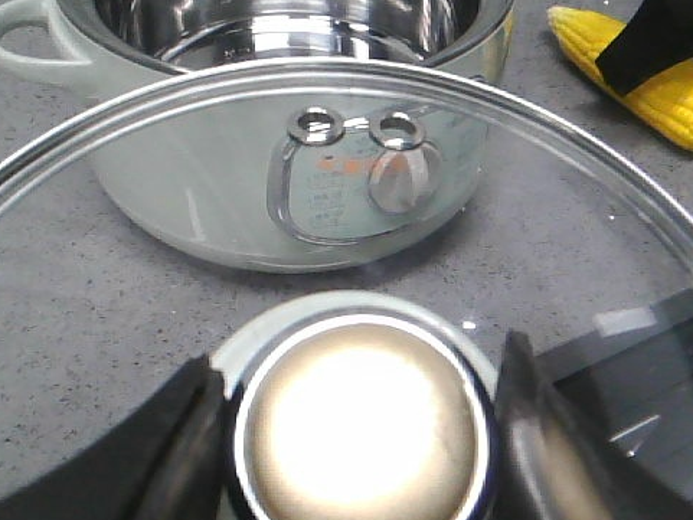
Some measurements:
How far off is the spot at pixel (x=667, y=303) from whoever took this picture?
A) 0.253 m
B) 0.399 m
B) 0.399 m
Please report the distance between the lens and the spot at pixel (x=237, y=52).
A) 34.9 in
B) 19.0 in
B) 19.0 in
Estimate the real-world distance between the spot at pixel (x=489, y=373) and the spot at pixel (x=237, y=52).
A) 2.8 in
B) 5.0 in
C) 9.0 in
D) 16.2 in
D) 16.2 in
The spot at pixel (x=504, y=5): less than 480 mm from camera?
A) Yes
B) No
A) Yes
